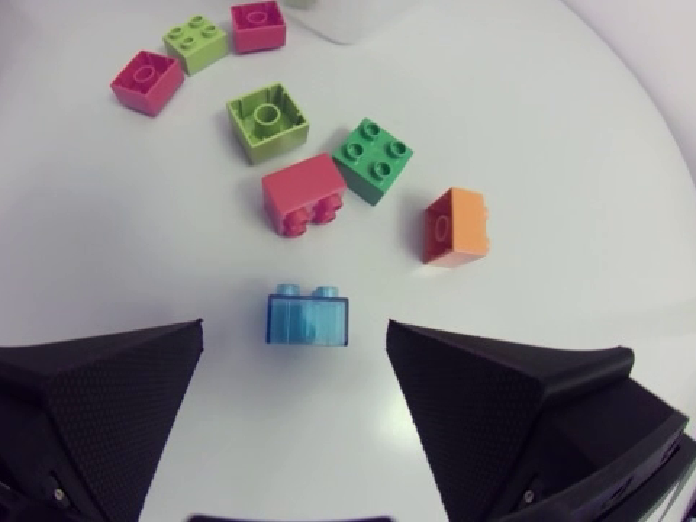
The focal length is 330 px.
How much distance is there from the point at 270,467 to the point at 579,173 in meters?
0.300

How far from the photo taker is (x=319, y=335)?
0.125 m

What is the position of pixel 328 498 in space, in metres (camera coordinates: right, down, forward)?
(-0.005, 0.123, 0.139)

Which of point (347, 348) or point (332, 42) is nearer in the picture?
point (347, 348)

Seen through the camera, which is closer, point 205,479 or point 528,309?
point 205,479

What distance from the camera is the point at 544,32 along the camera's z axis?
27.1 centimetres

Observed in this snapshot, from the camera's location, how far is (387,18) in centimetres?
21.1

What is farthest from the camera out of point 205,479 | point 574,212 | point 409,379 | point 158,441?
point 574,212

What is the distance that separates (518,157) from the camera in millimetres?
205

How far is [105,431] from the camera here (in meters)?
0.045

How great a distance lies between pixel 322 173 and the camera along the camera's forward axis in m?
0.137

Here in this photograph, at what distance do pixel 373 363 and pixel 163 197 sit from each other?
13.7cm

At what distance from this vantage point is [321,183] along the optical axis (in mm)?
136

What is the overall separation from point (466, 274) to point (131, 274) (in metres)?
0.178

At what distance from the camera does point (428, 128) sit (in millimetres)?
192

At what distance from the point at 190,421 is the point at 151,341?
94mm

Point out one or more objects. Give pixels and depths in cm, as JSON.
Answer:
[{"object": "light blue brick", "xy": [311, 318], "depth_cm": 12.6}]

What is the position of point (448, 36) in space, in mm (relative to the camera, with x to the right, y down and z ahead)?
(92, -183, 221)
